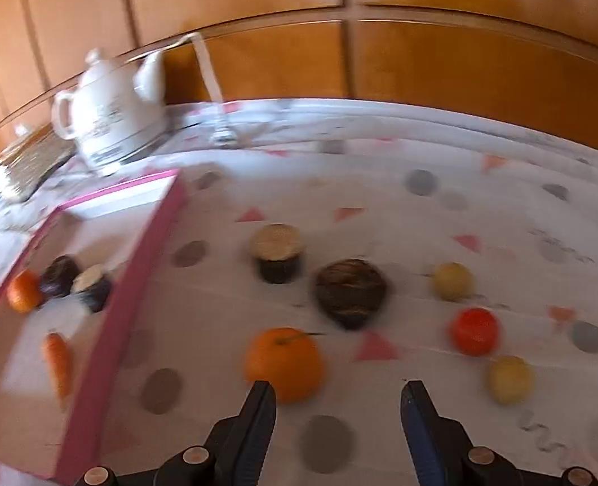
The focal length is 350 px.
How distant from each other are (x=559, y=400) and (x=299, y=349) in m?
0.154

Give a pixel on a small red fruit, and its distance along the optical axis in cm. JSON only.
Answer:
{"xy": [474, 331], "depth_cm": 16.9}

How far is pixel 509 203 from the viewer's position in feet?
0.914

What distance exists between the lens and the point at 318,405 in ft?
0.548

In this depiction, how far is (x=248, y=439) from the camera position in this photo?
79 mm

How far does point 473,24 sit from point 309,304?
377mm

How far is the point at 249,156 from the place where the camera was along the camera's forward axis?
1.184ft

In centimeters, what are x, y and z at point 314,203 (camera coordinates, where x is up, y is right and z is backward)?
(3.5, 1.3, -30.9)

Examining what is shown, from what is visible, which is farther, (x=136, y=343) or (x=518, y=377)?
(x=136, y=343)

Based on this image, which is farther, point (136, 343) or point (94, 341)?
point (136, 343)

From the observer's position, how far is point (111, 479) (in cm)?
6.0

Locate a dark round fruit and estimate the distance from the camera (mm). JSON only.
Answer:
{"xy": [350, 291], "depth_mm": 197}

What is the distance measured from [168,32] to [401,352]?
579 millimetres

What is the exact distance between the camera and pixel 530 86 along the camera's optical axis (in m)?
0.327

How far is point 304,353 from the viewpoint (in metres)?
0.162

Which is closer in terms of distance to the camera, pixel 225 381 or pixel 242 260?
pixel 225 381

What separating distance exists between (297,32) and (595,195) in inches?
16.09

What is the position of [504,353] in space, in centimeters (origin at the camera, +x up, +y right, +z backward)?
(-6.3, 12.3, -17.3)

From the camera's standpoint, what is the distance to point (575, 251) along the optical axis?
22.9 centimetres
